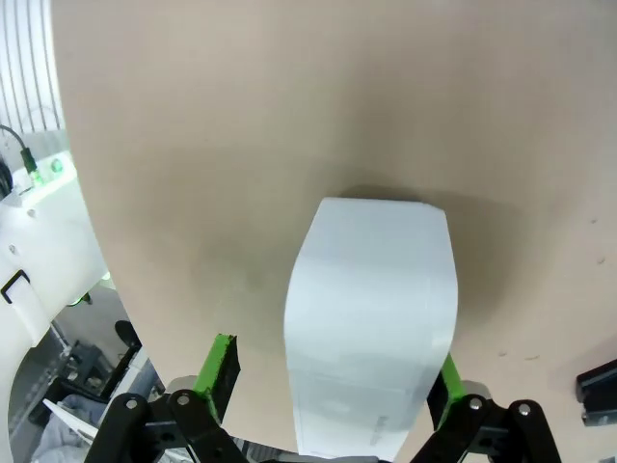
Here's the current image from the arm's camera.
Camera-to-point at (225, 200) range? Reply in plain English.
The depth of the point at (225, 200) is 177 millimeters.
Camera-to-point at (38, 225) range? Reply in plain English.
The depth of the point at (38, 225) is 313 millimeters.
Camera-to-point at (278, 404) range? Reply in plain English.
The depth of the point at (278, 404) is 306 millimeters.
